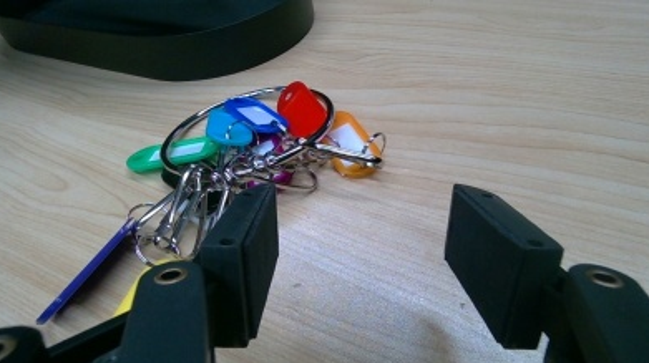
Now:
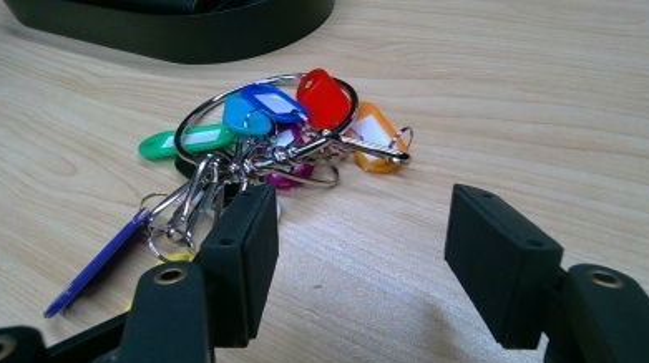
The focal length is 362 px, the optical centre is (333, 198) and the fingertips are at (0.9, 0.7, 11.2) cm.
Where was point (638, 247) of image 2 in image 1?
[595, 236]
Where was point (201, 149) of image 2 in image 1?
[186, 160]
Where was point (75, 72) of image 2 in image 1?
[65, 92]
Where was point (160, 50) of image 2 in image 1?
[147, 69]
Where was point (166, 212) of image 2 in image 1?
[153, 221]
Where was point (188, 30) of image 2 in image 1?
[174, 49]
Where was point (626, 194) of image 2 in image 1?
[586, 188]
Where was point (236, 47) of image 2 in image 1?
[220, 63]
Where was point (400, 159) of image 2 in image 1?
[374, 163]
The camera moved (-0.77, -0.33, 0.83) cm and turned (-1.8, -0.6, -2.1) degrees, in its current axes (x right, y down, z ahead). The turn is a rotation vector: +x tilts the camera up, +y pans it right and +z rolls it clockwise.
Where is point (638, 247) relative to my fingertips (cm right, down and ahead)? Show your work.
In image 1: (595, 236)
Lens distortion: small
With the camera's turn undone = (595, 236) rotated by (1.8, 0.6, 2.1) degrees = (599, 234)
Disparity in x = 599 − 638 = -39 px
Pixels from centre = 599 − 333 = 266 px
Depth = (focal length × move right − pixels from centre × move ahead) / disparity = (362 × (-0.77) − 266 × 0.83) / (-39) = (-278.74 − 220.78) / (-39) = -499.52 / (-39) = 12.8 cm
Right of the camera = (x − centre x) × depth / focal length = (638 − 333) × 12.8 / 362 = 10.8 cm
Down from the camera = (y − centre y) × depth / focal length = (247 − 198) × 12.8 / 362 = 1.7 cm
From the fingertips = (right, down, depth) − fingertips = (10.8, 1.7, 12.8) − (0.9, 0.7, 11.2) = (9.9, 1.0, 1.6) cm
Would closing now pinch that exact spot? no
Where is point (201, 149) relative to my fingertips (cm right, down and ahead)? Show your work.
In image 1: (186, 160)
Lens distortion: small
With the camera's turn undone = (186, 160) rotated by (1.8, 0.6, 2.1) degrees = (192, 143)
Disparity in x = 192 − 201 = -9 px, too small to triangulate
Depth by eye ≈ 16.5 cm
Right of the camera = (x − centre x) × depth / focal length = (201 − 333) × 16.5 / 362 = -6.0 cm
Down from the camera = (y − centre y) × depth / focal length = (149 − 198) × 16.5 / 362 = -2.2 cm
From the fingertips = (right, down, depth) − fingertips = (-6.0, -2.2, 16.5) − (0.9, 0.7, 11.2) = (-6.9, -2.9, 5.3) cm
Would closing now pinch that exact spot? no
